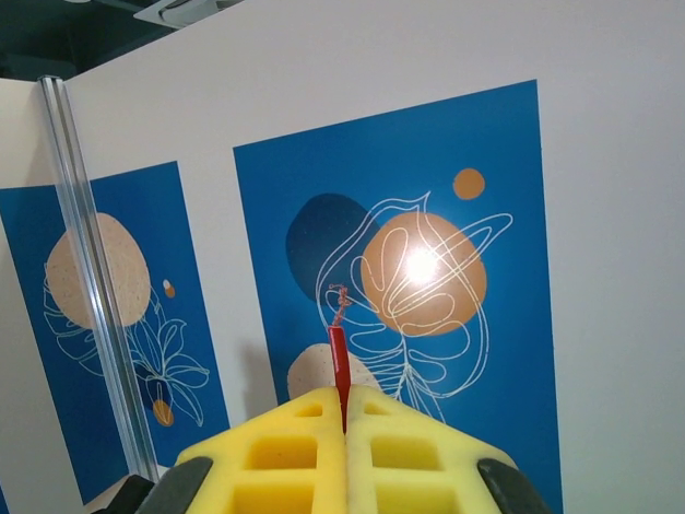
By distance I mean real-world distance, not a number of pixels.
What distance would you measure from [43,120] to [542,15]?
0.835 m

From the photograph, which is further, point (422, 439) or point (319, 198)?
point (319, 198)

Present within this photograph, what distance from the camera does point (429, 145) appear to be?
49.6 centimetres

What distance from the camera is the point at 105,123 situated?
0.765 meters

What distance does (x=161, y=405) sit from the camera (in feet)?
2.853

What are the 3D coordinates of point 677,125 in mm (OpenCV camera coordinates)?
(301, -118, 384)

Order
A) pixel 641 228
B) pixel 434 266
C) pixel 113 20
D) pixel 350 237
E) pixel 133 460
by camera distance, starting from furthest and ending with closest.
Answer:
pixel 113 20 → pixel 133 460 → pixel 350 237 → pixel 434 266 → pixel 641 228

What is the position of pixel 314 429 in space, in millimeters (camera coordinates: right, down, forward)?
(-5, 31, 76)

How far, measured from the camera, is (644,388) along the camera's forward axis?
441mm

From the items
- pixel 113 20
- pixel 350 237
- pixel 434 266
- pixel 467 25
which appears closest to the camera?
pixel 467 25

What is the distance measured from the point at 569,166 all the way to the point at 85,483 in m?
0.991

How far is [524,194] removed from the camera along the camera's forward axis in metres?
0.458

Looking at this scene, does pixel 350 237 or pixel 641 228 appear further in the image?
pixel 350 237

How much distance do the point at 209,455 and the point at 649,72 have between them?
0.480 m

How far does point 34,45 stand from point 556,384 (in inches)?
199.97

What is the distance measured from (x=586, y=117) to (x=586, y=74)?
3.9 cm

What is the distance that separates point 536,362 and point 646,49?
327 mm

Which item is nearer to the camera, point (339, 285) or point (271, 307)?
point (339, 285)

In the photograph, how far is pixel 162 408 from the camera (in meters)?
0.872

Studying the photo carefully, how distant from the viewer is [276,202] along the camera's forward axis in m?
0.619

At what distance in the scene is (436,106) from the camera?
483mm

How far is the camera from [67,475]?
800mm

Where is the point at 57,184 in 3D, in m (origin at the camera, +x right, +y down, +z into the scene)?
(-0.541, -0.138, 0.802)
